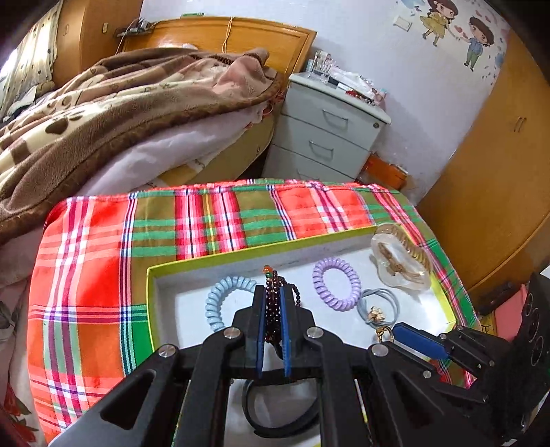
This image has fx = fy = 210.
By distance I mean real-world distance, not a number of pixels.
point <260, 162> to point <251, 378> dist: 923 mm
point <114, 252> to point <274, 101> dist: 800 mm
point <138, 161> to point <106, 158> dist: 60 mm
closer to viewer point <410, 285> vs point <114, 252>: Point <114, 252>
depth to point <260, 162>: 903 mm
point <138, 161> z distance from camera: 288 mm
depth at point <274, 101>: 712 mm
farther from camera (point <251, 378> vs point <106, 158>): Point <106, 158>
